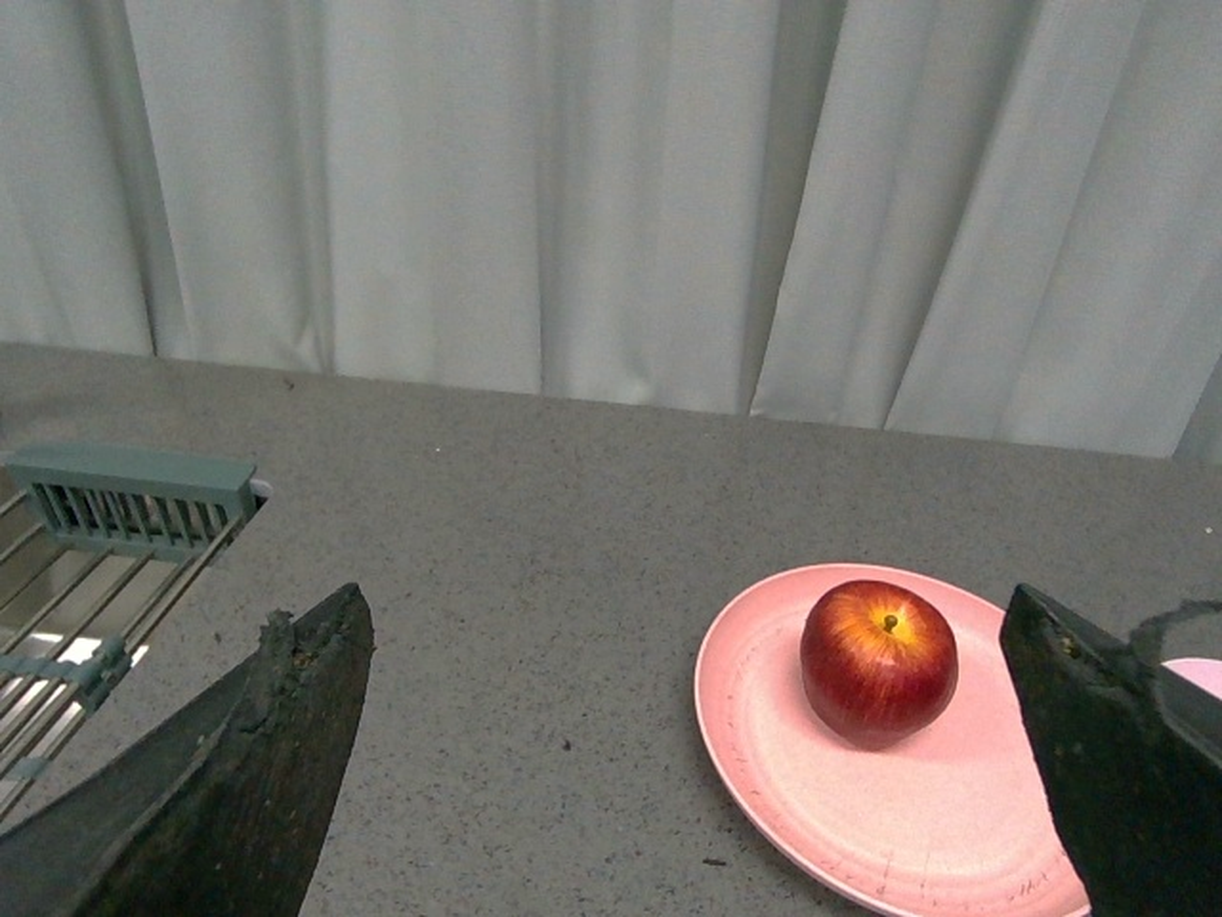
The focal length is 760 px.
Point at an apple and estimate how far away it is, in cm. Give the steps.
Location: (881, 654)
Edge pixels: (839, 585), (913, 732)
Apparent span = sqrt((913 - 839)^2 + (732 - 585)^2) = 165 px
Physical span: about 8.0 cm
Depth = focal length * physical span / apparent span = 760 * 8.0 / 165 = 36.8 cm
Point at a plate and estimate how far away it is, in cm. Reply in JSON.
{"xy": [930, 826], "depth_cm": 37.6}
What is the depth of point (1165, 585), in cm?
55.2
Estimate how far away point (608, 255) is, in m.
0.66
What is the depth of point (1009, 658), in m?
0.10
